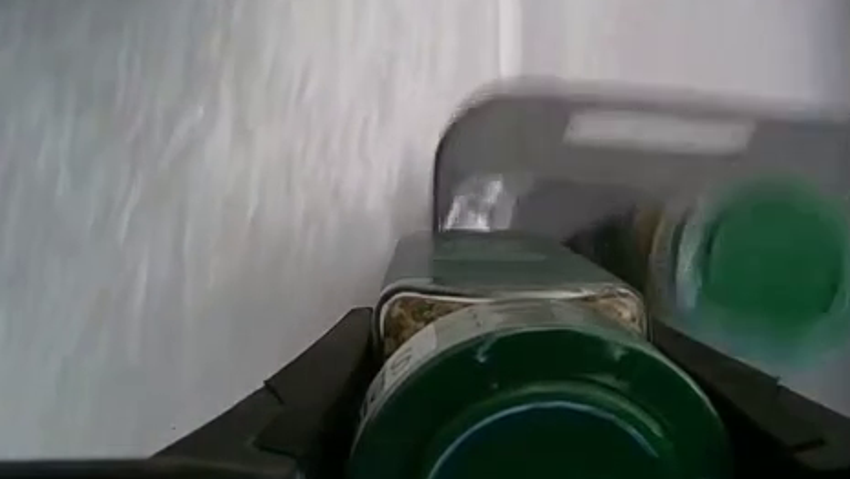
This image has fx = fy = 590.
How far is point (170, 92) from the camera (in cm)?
22.9
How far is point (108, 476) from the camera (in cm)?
3.4
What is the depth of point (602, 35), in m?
0.246
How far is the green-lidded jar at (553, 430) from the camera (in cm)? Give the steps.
Physical size: about 4.1 cm
Edges: (359, 430), (722, 430)
Apparent size = 722 - 359 = 363 px
Depth = focal length * physical size / apparent size = 590 * 4.1 / 363 = 6.7 cm
